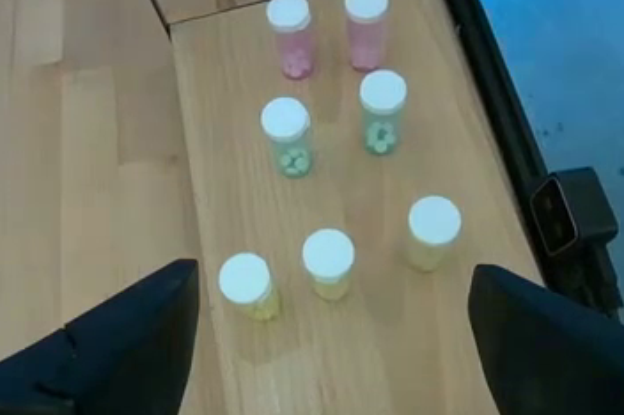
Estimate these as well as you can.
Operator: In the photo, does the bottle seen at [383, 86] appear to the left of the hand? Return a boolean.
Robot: False
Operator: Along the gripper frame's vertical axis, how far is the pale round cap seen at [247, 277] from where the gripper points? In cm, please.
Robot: Move the gripper 8.7 cm down.
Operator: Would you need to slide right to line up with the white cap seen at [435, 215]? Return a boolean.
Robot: True
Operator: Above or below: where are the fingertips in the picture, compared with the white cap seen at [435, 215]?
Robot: In the picture, the fingertips are below the white cap seen at [435, 215].
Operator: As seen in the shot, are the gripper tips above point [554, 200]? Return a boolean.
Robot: False.
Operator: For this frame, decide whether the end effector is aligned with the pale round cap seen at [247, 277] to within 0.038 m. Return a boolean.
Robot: False
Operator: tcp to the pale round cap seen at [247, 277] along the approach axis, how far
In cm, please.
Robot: Estimated 16.5 cm.
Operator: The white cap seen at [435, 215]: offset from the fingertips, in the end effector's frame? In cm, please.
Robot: It's 6.6 cm right, 5.7 cm down and 17.7 cm forward.
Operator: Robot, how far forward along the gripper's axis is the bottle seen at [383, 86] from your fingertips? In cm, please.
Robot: 23.4 cm in the pointing direction.
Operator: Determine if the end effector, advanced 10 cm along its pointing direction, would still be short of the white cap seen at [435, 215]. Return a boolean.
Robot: True
